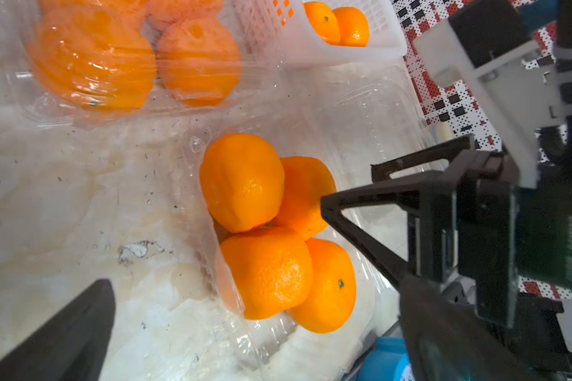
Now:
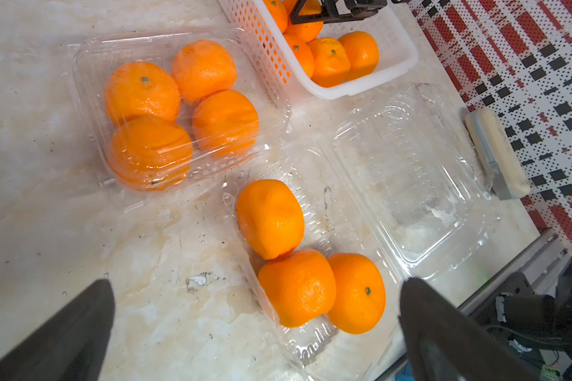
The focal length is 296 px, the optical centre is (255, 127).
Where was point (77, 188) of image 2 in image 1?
out of view
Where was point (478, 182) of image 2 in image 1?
hidden
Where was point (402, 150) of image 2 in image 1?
[372, 145]
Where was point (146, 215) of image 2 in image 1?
[75, 152]
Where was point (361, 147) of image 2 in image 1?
[336, 131]
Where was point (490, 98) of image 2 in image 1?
[446, 115]
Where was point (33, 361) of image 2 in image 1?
on the gripper
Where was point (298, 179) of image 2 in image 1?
hidden
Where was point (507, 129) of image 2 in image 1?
hidden
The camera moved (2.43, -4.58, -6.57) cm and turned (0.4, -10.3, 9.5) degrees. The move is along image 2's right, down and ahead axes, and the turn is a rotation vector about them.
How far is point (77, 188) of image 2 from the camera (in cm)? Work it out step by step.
Match in image 1: out of view, so can't triangulate
Depth by eye ≈ 27.6 cm
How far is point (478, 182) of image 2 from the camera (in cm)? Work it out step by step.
Match in image 1: hidden, so can't triangulate
Depth by eye ≈ 57.1 cm
